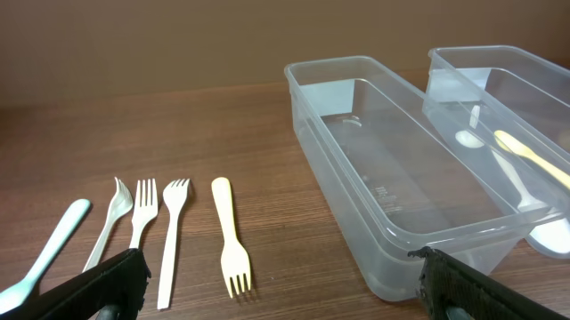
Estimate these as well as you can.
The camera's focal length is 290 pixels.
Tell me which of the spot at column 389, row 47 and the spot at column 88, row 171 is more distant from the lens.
spot at column 389, row 47

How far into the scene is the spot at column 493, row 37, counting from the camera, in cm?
60.6

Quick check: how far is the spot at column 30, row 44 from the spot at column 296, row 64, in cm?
47.5

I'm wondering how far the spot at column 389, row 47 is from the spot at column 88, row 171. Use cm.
57.9

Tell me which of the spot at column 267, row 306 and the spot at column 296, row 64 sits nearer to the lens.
spot at column 267, row 306

